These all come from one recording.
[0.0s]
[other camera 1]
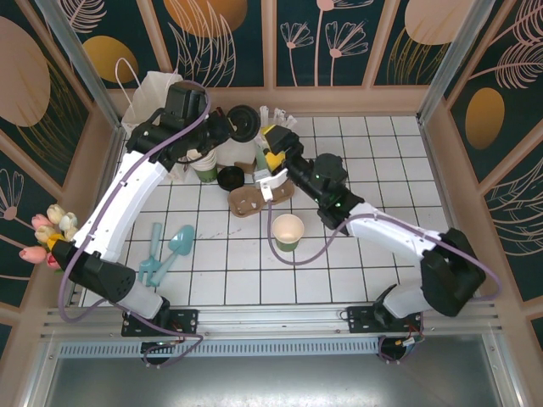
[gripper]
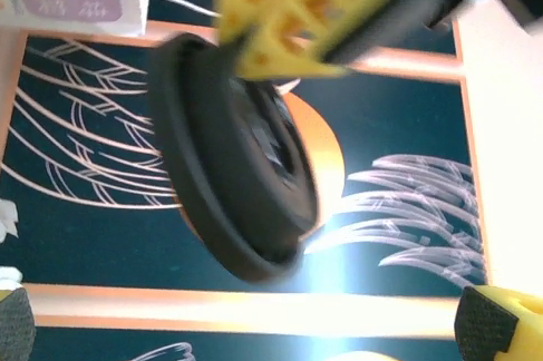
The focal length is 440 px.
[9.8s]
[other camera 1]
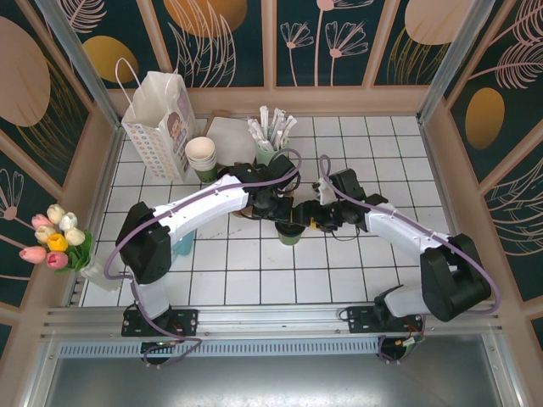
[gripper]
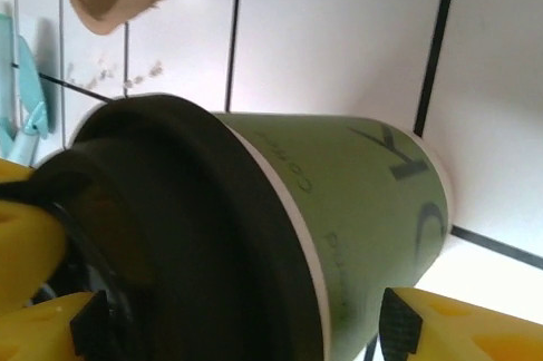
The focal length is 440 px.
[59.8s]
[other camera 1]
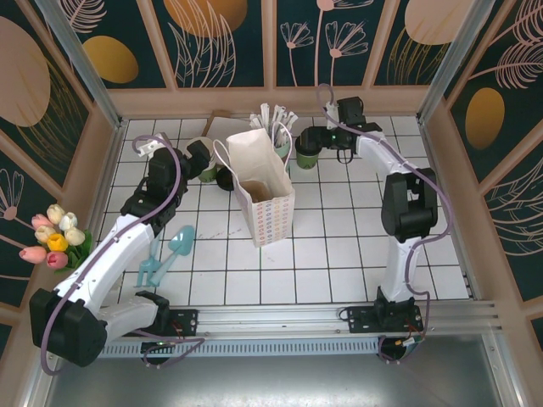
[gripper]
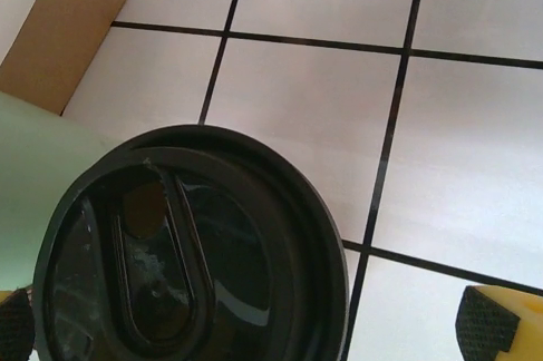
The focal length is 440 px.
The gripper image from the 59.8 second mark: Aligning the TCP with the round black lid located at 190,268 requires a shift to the left.
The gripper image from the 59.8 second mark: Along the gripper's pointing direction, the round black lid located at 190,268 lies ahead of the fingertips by 12 mm.
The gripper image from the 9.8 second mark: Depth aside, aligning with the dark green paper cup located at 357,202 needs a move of 26 mm to the right and 18 mm up.
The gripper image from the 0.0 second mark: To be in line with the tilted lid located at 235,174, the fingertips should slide 2 mm to the left.
